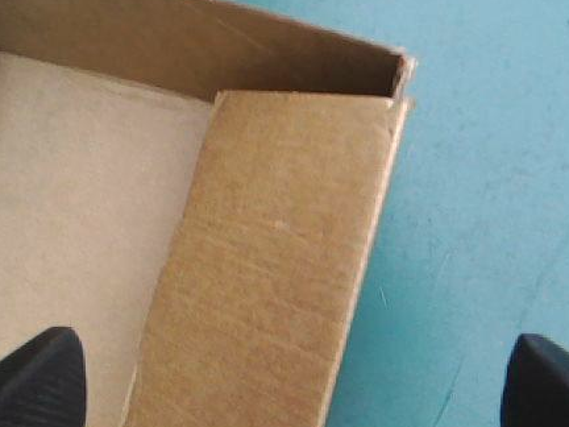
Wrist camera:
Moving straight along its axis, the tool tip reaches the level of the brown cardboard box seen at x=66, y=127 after 216 millimetres.
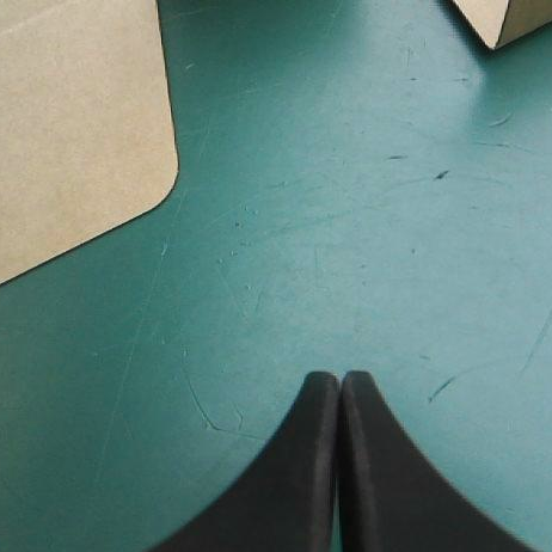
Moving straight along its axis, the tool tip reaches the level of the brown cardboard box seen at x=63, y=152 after 124 millimetres.
